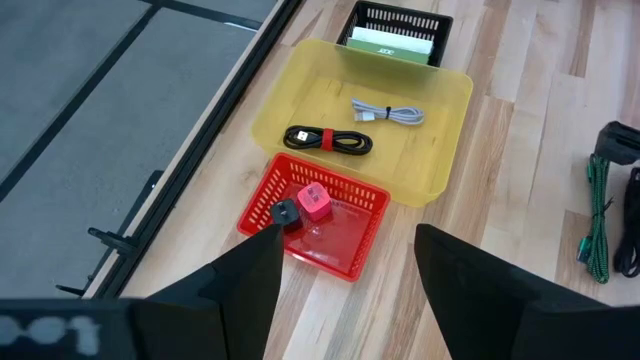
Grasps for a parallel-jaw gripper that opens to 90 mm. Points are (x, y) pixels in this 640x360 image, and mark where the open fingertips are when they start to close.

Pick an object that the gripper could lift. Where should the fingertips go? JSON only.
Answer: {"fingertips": [[396, 130], [407, 104]]}

